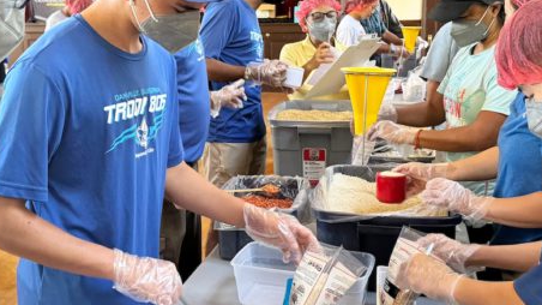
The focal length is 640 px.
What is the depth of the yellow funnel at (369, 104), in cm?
217.2
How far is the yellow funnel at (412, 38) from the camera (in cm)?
590.6
